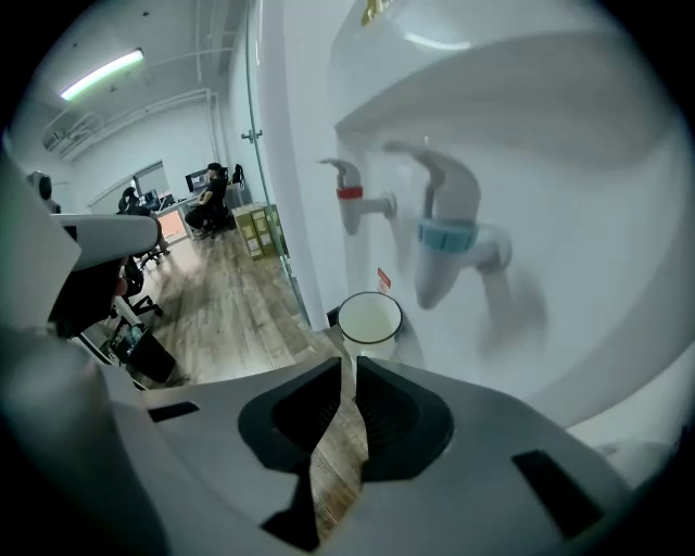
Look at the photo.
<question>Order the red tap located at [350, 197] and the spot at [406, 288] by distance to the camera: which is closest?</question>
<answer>red tap located at [350, 197]</answer>
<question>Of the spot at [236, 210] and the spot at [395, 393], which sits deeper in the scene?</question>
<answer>spot at [236, 210]</answer>
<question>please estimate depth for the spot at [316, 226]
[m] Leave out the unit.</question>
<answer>0.536</answer>
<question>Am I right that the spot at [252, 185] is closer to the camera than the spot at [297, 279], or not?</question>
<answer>no</answer>
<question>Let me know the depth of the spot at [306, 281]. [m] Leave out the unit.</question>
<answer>0.624</answer>
